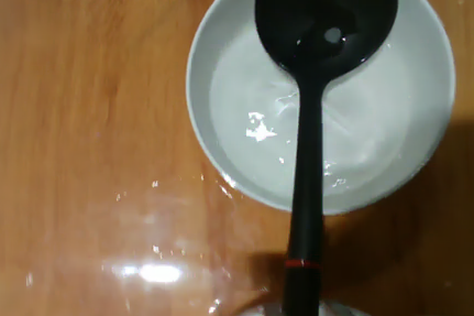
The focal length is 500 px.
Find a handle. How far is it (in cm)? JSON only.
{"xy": [302, 264], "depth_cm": 30.1}
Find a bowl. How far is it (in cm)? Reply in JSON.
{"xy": [388, 102], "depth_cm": 39.0}
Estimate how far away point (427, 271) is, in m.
0.408
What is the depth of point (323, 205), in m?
0.355
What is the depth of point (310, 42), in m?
0.371
